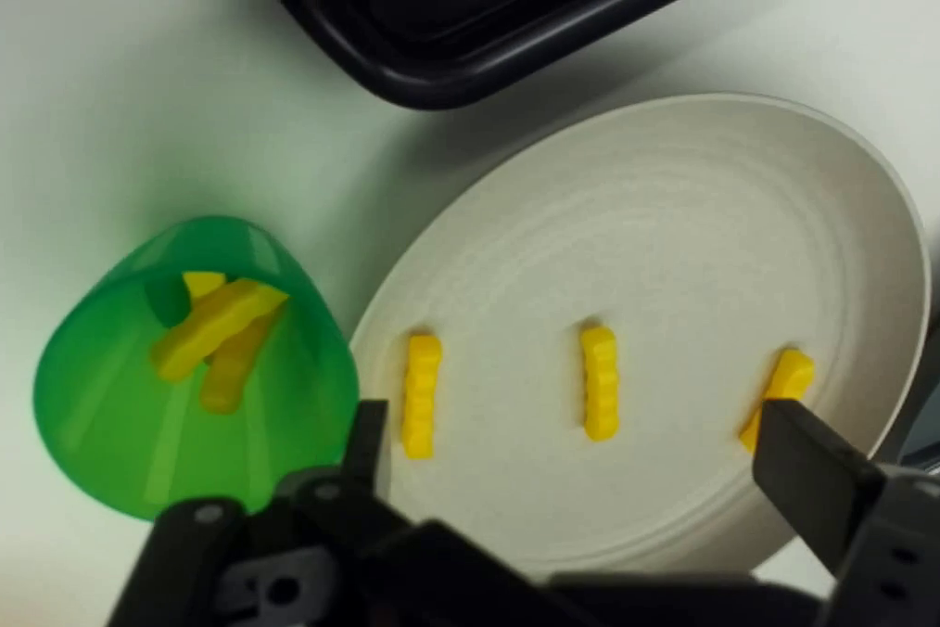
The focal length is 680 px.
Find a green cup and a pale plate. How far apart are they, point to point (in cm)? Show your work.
Green cup: at (158, 446), depth ≈ 20.2 cm
Pale plate: at (677, 204), depth ≈ 25.8 cm
Offset across the image ≈ 19.2 cm
Depth offset = 25.8 − 20.2 = 5.6 cm
Total distance = √(offset across the image² + depth offset²) = √(19.2² + 5.6²) = 20.0 cm
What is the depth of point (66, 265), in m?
0.222
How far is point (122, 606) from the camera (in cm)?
8.9
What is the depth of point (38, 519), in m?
0.265
